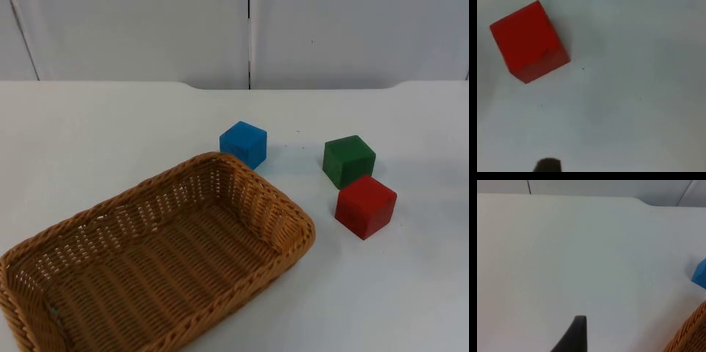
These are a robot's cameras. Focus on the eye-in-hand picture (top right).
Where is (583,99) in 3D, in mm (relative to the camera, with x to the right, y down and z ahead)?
(-8, 13, 383)

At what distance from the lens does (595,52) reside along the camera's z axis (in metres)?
0.391

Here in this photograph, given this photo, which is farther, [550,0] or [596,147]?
[550,0]

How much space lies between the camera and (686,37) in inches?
15.14

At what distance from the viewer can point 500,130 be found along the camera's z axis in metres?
0.386

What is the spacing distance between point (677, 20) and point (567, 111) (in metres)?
0.135

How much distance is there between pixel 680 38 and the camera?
1.263ft

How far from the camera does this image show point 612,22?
0.396 metres

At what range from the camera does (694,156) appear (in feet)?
1.187

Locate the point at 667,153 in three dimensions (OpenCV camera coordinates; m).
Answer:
(0.067, 0.059, 0.365)

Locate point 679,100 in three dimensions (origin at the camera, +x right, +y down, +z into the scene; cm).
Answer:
(7.9, 1.3, 37.3)

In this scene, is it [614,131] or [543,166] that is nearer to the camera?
[543,166]

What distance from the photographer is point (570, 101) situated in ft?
1.260

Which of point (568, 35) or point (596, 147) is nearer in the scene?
point (596, 147)

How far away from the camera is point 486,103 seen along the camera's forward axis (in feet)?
1.288

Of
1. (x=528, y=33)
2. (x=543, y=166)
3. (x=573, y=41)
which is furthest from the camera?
(x=573, y=41)

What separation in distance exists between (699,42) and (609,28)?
0.084 metres

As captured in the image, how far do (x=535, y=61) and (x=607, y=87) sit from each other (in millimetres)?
77

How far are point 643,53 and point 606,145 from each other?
0.092m

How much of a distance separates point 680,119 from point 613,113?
2.36 inches

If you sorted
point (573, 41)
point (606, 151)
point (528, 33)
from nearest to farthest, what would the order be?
point (528, 33) → point (606, 151) → point (573, 41)

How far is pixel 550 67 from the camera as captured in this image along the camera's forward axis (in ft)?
1.244
